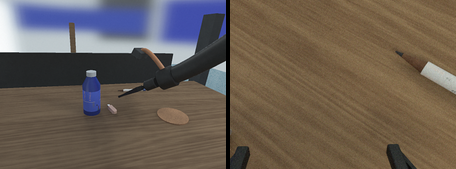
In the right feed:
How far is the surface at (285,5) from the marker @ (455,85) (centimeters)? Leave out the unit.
16.4
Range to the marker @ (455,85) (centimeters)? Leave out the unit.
18.7
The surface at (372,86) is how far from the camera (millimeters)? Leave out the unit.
198
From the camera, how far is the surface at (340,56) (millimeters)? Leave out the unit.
211
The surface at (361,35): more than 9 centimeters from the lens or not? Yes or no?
Yes.
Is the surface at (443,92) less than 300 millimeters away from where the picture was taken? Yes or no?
Yes.
